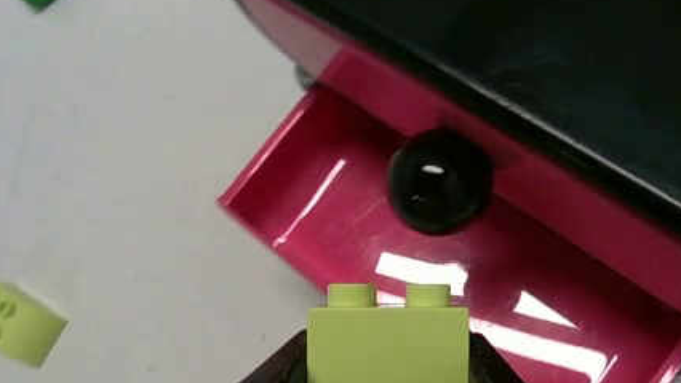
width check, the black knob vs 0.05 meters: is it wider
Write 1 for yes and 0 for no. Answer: 0
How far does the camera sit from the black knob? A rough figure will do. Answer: Approximately 0.17 meters.
